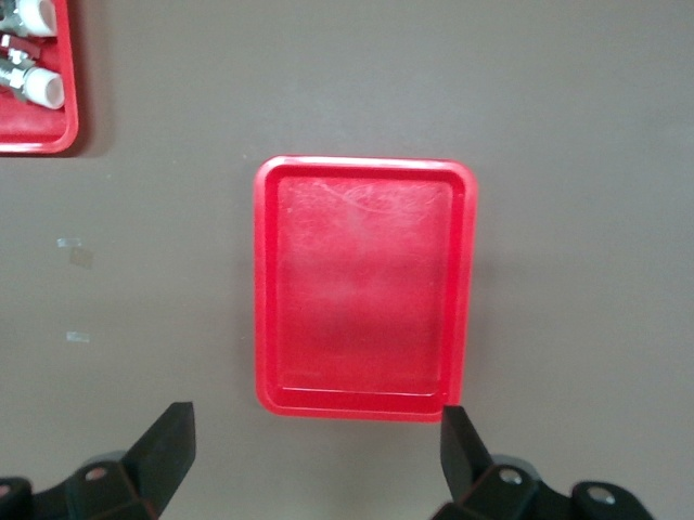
Question: the plain red tray at x=364, y=238, width
In cm, please. Digits only.
Answer: 26.2

Question: Tell me how far into the scene the plain red tray at x=364, y=238 sits, measured from the camera. In cm, please. Digits only.
Answer: 53.4

